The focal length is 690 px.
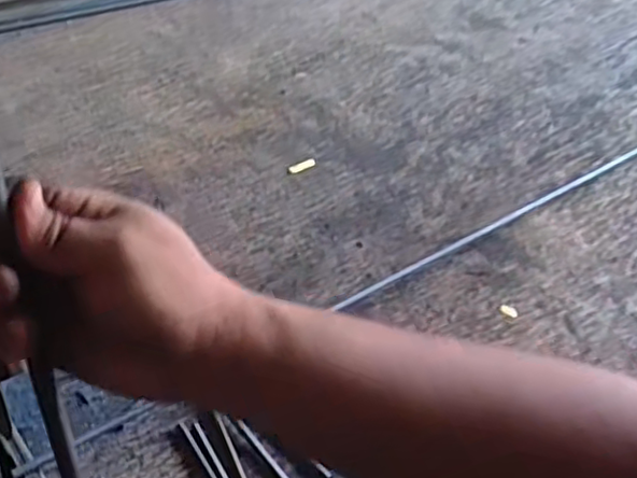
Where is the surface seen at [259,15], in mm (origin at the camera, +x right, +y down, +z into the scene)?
(-160, -577, 1829)

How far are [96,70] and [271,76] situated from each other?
0.400 metres

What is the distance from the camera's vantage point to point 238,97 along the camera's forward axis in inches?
60.63

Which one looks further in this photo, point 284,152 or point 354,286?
point 284,152

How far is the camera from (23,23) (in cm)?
167.9

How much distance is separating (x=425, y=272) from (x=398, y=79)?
1.994 feet

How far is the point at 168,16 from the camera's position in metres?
1.765

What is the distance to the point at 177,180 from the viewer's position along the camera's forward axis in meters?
1.320

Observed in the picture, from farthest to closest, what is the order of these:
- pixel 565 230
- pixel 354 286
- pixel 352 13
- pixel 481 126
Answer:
pixel 352 13 → pixel 481 126 → pixel 565 230 → pixel 354 286

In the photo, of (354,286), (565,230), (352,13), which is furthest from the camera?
(352,13)

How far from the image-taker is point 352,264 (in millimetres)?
1205

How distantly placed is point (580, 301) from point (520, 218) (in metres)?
0.211

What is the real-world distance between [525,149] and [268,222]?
554 millimetres

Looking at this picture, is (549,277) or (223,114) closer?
(549,277)

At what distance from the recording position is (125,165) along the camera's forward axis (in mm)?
1314

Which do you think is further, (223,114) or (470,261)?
(223,114)

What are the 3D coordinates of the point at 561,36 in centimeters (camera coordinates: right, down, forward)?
(57.4, -50.6, 196.2)

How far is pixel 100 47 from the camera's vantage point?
1.598 meters

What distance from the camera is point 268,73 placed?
5.261ft

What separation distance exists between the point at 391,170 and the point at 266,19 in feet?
2.103

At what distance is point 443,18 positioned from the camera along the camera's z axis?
1.910 metres

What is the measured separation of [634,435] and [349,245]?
0.919 m

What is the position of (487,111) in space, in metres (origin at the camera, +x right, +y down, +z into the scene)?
(0.334, -0.267, 1.605)
